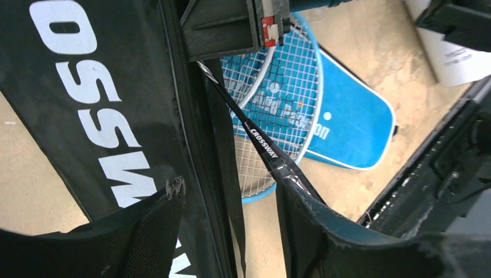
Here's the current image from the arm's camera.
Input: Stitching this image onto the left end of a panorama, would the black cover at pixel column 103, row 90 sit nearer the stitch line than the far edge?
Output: No.
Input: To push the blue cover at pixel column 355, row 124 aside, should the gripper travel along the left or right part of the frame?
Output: Right.
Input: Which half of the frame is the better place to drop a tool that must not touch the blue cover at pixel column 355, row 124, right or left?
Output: Left.
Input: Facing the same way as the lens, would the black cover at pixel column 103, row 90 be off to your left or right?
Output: Left.
